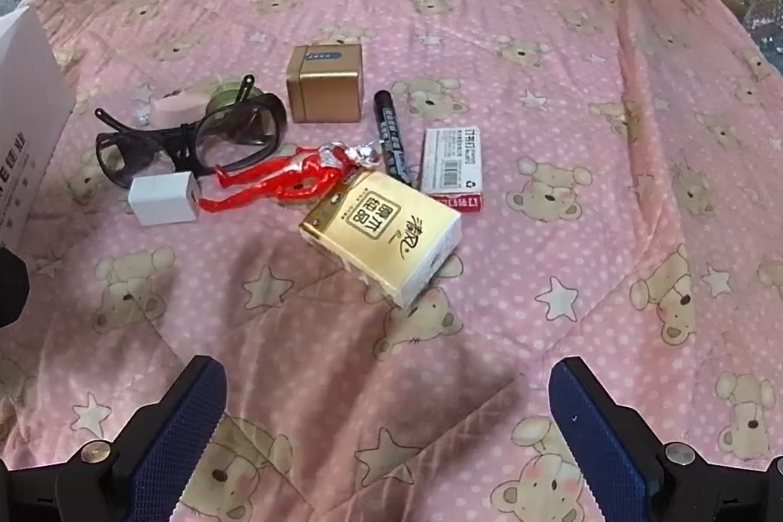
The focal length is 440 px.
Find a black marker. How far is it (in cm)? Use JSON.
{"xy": [383, 103], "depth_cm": 31.9}
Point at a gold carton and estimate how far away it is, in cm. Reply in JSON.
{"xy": [387, 232], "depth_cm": 22.7}
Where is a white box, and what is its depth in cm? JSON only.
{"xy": [158, 200], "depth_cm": 24.9}
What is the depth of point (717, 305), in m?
0.23
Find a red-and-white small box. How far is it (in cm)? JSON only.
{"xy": [451, 154], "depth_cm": 27.9}
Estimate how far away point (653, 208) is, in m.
0.26
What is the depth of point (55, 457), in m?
0.17
